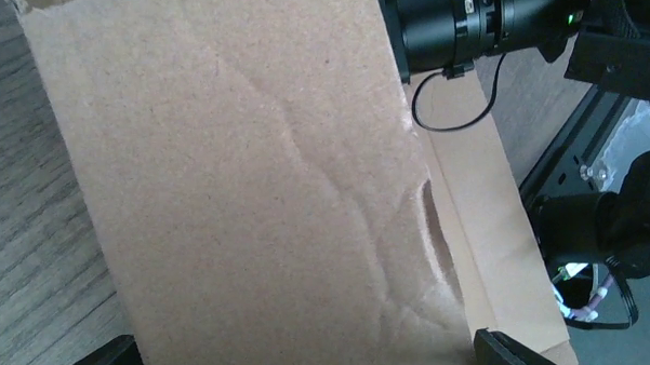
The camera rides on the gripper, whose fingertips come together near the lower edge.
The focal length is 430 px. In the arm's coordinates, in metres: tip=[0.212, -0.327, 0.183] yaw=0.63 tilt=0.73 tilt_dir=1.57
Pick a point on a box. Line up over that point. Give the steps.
Box: at (312, 253)
Spot straight below the gripper: (311, 357)
Offset right in the picture ≈ -0.006 m
Offset up in the picture ≈ 0.023 m
Picture right, in the arm's axes = (cos(yaw), sin(yaw)) = (cos(0.63), sin(0.63)) = (0.808, 0.589)
Picture up, in the arm's axes = (-sin(yaw), cos(yaw)) = (-0.589, 0.808)
Move = offset right × picture right + offset up × picture up = -0.006 × (0.808, 0.589) + 0.023 × (-0.589, 0.808) = (-0.018, 0.015) m
Goal = tip + move = (0.212, -0.327) + (-0.018, 0.015) = (0.194, -0.312) m
Length of the move = √((-0.018)² + 0.015²) = 0.023 m
Lined up to begin with (within 0.02 m)? 0.023 ≥ 0.02, so no
